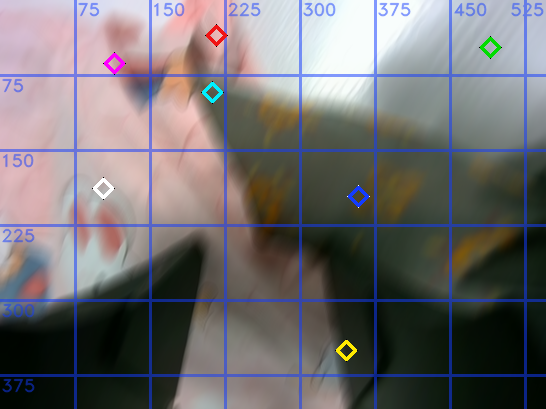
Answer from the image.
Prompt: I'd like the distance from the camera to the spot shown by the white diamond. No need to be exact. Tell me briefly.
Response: Close to 0.15 meters.

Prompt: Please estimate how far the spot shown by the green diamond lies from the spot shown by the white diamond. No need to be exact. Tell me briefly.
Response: Looks like 0.21 meters.

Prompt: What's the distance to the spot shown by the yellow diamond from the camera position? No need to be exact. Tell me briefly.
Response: Maybe 0.10 meters.

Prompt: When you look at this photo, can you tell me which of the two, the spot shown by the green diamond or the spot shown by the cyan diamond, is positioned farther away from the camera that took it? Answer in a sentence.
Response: That's the spot shown by the green diamond.

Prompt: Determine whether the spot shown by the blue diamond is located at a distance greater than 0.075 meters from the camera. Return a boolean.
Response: True

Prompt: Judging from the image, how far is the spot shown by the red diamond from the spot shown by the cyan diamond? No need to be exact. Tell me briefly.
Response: Close to 0.06 meters.

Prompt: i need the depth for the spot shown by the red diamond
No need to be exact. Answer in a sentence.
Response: The depth is 0.19 meters.

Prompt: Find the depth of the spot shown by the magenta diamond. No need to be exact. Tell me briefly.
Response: About 0.14 meters from the camera.

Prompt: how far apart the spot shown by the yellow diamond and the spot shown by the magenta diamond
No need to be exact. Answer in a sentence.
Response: The distance is about 0.14 meters.

